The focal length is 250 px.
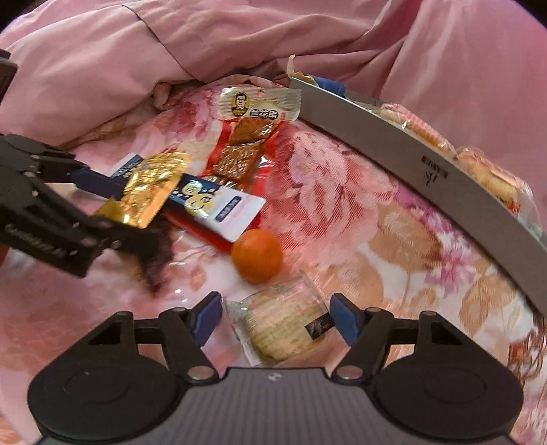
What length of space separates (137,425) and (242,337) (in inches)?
3.71

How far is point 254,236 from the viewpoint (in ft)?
0.55

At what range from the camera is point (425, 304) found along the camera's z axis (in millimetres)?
155

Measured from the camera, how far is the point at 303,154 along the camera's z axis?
0.21 meters

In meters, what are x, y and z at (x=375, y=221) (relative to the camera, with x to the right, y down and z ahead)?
(0.073, -0.012, 0.177)

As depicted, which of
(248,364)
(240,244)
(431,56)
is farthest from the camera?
(431,56)

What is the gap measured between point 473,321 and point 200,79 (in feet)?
1.27

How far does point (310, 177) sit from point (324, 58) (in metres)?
0.24

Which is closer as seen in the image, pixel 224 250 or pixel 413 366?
pixel 413 366

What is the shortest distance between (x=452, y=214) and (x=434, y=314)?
111 millimetres

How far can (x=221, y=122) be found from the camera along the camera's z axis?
22.3 centimetres

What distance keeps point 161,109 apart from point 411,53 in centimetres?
39.7

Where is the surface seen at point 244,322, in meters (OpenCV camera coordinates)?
(-0.016, 0.044, 0.125)

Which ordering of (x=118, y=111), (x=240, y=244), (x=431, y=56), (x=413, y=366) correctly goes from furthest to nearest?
(x=431, y=56) → (x=118, y=111) → (x=240, y=244) → (x=413, y=366)

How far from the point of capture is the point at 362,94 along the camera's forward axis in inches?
14.32

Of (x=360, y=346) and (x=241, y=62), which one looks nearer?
(x=360, y=346)

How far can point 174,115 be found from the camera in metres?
0.28

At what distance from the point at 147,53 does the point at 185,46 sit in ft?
0.16

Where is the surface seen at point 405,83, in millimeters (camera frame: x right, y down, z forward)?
(213, -254, 321)

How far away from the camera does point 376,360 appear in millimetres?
60

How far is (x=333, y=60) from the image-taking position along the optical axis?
12.06 inches

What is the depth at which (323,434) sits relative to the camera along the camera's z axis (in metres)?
0.04

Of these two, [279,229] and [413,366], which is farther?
[279,229]
